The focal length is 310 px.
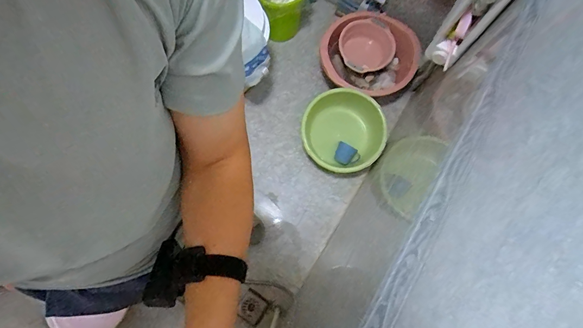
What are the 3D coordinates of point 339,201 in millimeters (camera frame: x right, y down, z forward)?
(210, 162, 1337)

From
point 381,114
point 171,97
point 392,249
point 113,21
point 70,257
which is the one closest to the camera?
point 113,21

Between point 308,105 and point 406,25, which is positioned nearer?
point 308,105

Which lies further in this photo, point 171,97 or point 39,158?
point 171,97

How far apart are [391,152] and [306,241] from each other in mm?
540

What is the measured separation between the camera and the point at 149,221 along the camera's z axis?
342 mm

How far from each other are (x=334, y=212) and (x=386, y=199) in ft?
0.750

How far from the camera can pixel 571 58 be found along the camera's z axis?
56.3cm

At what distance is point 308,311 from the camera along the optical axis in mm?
1157

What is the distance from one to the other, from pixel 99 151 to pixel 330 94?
1.373m

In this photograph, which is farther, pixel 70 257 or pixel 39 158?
pixel 70 257

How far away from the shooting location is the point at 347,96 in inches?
58.18

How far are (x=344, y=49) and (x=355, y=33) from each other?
0.319ft

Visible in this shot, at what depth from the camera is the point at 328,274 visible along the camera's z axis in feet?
3.974

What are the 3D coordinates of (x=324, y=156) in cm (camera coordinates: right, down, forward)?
(15.6, -3.7, 143.6)

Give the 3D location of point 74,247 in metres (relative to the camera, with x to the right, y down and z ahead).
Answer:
(-0.203, 0.078, 0.287)

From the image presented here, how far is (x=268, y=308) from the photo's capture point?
3.872 feet

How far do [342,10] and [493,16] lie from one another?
35.17 inches

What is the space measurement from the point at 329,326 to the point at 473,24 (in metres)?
1.168

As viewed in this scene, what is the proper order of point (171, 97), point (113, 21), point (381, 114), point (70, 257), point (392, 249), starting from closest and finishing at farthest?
point (113, 21) → point (171, 97) → point (70, 257) → point (392, 249) → point (381, 114)

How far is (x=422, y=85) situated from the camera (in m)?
1.730

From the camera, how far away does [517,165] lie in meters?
0.330

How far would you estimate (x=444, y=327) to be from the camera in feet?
0.900
